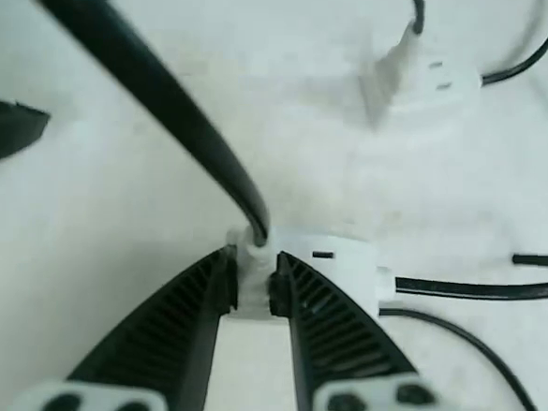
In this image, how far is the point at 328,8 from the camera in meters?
0.274

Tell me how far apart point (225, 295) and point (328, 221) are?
0.103 m

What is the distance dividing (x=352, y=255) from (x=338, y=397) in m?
0.098

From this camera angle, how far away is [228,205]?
0.702ft

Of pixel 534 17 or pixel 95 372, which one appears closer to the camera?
pixel 95 372

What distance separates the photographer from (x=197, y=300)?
11.0 cm

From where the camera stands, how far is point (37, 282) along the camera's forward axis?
189mm

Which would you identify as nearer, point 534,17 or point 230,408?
point 230,408

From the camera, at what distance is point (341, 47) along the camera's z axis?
26.3cm

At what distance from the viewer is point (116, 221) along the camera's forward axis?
0.204 metres

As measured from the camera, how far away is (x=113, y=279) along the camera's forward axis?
0.194 metres

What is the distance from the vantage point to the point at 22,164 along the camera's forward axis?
0.690 ft

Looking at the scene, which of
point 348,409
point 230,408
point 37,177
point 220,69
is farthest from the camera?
point 220,69

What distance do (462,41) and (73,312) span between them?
0.261 m

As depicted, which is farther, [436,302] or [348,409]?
[436,302]

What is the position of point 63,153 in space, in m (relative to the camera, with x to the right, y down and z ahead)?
(-0.107, -0.027, 0.215)

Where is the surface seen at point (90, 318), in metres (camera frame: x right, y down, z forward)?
(-0.081, 0.050, 0.187)

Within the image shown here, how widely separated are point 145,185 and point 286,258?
109 mm

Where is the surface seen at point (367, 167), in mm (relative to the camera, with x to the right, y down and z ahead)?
(50, -21, 229)

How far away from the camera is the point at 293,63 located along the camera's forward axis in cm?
25.5

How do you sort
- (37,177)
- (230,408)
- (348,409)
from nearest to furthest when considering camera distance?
(348,409)
(230,408)
(37,177)

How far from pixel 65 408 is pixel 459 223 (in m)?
0.199

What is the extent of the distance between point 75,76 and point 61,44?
0.025m
